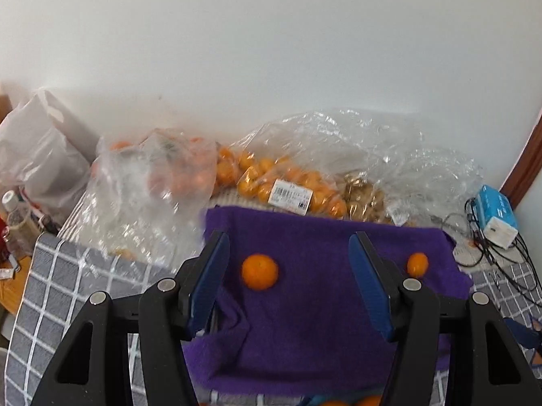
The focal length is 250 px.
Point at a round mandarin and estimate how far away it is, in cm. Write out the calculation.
Location: (258, 272)
Edges: (240, 272), (279, 272)
Span in pixels = 279 − 240 = 39 px
Real span ≈ 4.1 cm
Depth = focal length × real span / span in pixels = 250 × 4.1 / 39 = 26.3 cm
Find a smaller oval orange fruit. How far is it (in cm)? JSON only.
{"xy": [417, 264], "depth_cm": 28.9}
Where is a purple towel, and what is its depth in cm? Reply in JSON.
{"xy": [313, 328], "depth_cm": 22.3}
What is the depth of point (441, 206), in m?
0.421
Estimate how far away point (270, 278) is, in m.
0.243
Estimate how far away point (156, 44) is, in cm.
31.2
